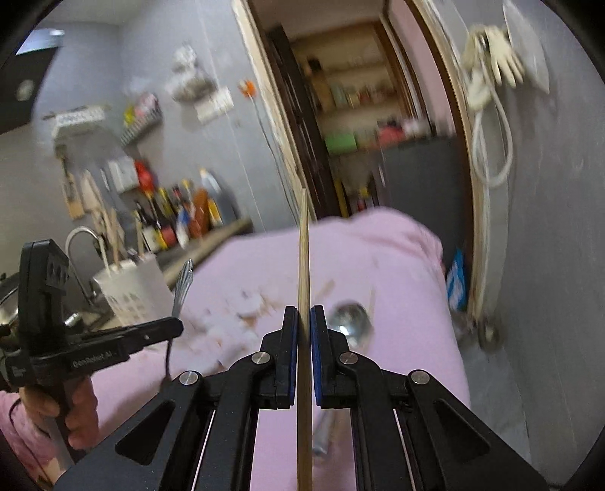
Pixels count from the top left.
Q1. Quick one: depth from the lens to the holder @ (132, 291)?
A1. About 24.1 cm from the camera.

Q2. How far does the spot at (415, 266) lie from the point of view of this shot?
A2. 29.0 cm.

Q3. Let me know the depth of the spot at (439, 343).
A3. I'd estimate 17.0 cm.

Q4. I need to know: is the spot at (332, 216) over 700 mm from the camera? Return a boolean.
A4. true

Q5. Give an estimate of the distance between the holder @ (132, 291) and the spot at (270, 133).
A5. It comes to 74.1 cm.

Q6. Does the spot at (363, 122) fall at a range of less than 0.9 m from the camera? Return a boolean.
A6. false

